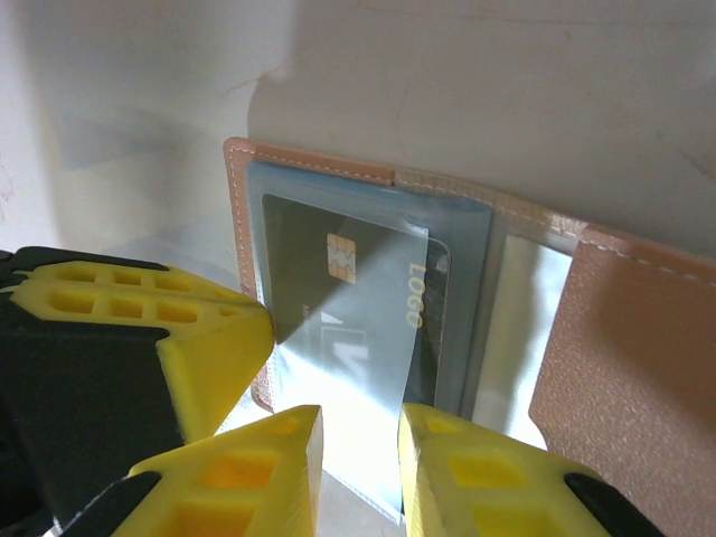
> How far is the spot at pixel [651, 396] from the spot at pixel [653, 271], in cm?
2.3
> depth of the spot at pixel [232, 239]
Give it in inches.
6.1
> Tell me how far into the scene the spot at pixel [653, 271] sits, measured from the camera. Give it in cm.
7.1
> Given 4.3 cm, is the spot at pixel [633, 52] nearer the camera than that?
no
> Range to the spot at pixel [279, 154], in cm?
11.9
